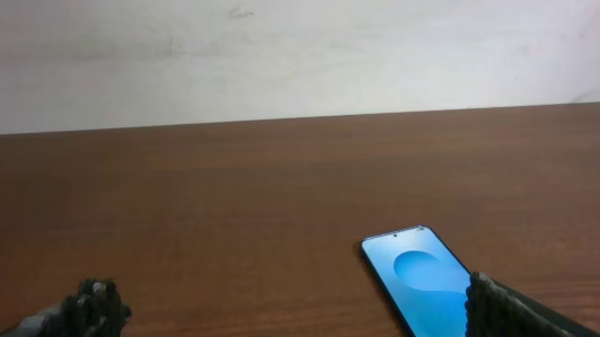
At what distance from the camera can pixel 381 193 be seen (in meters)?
0.43

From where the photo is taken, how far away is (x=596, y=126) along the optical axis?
549mm

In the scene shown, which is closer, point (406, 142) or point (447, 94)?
point (406, 142)

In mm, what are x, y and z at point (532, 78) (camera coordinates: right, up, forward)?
(382, 148, 598)

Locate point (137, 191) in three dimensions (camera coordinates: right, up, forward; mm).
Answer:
(-203, -28, 453)

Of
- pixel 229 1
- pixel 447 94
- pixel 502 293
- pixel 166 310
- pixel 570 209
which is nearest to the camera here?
pixel 502 293

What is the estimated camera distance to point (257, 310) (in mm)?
295

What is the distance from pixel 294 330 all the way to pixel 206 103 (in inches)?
16.50

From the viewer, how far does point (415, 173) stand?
0.46 metres

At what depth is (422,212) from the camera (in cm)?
39.4

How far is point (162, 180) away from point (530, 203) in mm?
435

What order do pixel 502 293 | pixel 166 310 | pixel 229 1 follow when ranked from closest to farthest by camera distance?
pixel 502 293 → pixel 166 310 → pixel 229 1

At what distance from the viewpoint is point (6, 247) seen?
0.37m

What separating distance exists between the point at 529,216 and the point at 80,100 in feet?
2.12

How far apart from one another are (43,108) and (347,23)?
0.50m

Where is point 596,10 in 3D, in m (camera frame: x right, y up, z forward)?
(0.444, 0.237, 0.546)

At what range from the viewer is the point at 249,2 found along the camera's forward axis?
0.52 metres

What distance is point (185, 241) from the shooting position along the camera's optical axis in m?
0.37

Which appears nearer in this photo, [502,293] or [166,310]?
[502,293]

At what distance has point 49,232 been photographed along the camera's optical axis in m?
0.39

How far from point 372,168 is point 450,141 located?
14.2 centimetres

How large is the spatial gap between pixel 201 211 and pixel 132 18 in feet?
1.03

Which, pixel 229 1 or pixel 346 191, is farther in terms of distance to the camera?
pixel 229 1
